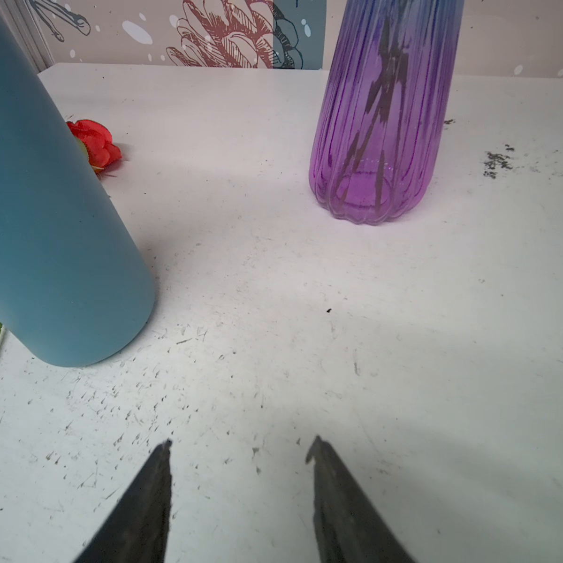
### If the hand sits mid-frame, which side of it, right or left, has more room to spare because of the red flower at 92,135?
right

### Which gripper side, left or right, should face away from the red flower at 92,135 for a sideways push, as the camera sees it?
right

